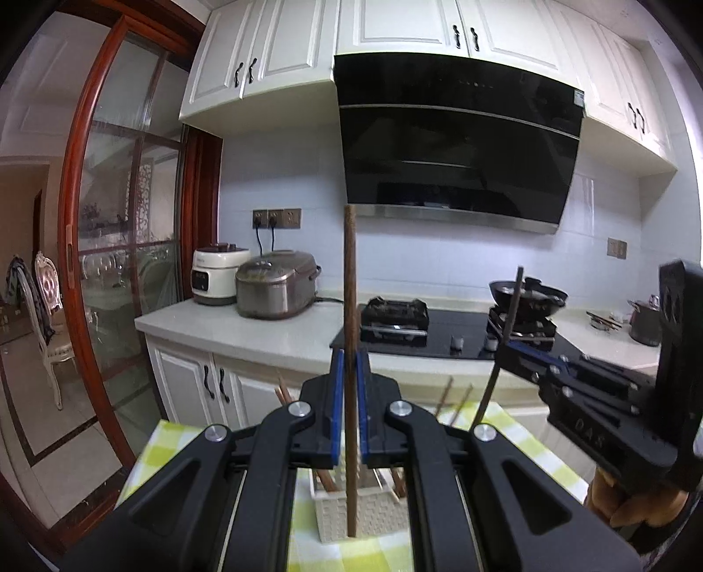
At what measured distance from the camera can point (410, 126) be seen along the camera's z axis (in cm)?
78.0

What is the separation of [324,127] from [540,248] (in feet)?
3.721

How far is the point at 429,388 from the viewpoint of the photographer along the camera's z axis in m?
0.615

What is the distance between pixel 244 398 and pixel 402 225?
0.902 metres

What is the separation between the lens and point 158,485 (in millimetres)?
41

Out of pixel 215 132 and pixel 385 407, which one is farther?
pixel 215 132

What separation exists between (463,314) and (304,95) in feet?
3.428

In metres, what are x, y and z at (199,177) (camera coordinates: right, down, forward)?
(-0.803, -0.598, 1.193)

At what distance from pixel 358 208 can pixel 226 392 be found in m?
0.829

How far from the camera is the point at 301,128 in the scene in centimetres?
111.0

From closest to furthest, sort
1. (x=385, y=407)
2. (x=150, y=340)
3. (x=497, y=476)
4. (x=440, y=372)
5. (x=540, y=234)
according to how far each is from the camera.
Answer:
(x=497, y=476) < (x=385, y=407) < (x=440, y=372) < (x=150, y=340) < (x=540, y=234)

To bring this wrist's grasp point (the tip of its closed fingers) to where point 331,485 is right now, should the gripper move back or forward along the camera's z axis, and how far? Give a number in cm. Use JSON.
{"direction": "forward", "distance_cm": 13.4}

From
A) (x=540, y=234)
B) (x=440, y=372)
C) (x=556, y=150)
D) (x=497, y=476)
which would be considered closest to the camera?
(x=497, y=476)

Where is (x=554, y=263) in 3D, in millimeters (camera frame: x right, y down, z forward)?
(952, -123, 1001)

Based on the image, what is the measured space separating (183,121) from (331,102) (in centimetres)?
68.3

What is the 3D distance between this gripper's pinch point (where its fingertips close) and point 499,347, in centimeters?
11.1

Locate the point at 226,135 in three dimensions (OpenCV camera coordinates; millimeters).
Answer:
(-651, -808, 1147)

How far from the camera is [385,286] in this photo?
118.4 centimetres

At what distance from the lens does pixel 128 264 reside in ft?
2.900

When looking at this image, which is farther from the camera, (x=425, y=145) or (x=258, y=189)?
(x=258, y=189)

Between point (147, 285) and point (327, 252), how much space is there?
0.891 metres

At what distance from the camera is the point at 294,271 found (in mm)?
910

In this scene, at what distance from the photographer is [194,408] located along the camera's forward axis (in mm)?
832

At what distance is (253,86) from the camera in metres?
0.757

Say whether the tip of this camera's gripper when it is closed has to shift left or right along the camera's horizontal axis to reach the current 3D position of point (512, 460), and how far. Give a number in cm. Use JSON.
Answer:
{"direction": "right", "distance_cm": 4.4}

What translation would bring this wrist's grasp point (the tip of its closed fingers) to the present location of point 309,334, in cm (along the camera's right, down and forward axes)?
(-12.4, 9.8, 66.8)

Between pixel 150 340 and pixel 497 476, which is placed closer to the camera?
pixel 497 476
